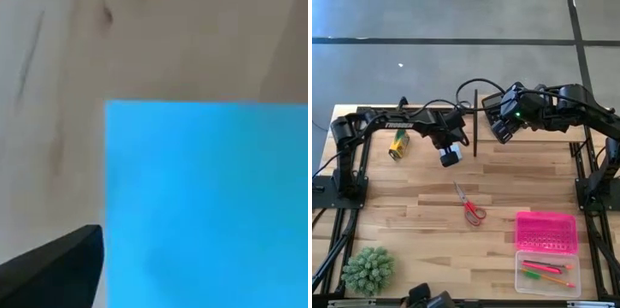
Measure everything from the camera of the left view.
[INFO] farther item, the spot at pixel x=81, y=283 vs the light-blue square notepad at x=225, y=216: light-blue square notepad at x=225, y=216
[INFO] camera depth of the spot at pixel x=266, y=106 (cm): 12.0
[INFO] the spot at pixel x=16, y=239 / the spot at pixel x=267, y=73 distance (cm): 10.0
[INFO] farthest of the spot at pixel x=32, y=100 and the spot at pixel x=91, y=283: spot at pixel x=32, y=100
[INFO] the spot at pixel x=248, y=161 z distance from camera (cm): 12.2
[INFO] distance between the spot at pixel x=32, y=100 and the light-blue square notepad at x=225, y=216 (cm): 7.2
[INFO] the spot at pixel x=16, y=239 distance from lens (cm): 13.8
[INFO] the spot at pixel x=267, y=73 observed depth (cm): 12.5
